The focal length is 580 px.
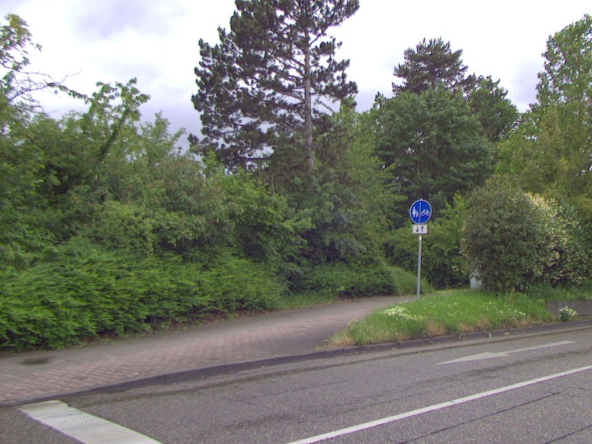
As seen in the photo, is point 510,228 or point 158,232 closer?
point 158,232

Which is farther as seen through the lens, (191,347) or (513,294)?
(513,294)

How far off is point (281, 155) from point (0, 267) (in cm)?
1653

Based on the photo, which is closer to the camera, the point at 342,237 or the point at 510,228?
the point at 510,228

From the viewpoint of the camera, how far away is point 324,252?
23.3m

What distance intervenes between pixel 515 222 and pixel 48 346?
12007 mm

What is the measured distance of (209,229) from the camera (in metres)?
14.8

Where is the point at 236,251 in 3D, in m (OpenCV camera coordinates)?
(-1.73, 0.85, 17.18)

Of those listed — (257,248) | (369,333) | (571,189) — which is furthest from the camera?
(571,189)

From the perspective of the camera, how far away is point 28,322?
1009cm

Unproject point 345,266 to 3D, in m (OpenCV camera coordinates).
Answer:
(1.97, 1.71, 22.93)

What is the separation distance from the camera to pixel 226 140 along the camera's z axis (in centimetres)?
2402

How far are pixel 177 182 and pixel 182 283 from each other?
8.63 ft

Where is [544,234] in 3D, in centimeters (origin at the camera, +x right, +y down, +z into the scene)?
(704, 34, 1617)

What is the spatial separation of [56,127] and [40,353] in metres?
7.33

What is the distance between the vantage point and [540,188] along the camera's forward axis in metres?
20.9

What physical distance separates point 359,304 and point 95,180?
9.08 m

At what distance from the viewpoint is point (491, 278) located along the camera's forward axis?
53.5ft

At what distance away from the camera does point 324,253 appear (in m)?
23.0

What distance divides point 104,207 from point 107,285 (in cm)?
186

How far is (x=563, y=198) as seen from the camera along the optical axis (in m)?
17.9

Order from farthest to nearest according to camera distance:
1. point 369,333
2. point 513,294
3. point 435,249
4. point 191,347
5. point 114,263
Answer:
point 435,249 → point 513,294 → point 114,263 → point 369,333 → point 191,347

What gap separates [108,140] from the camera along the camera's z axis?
16.0 meters
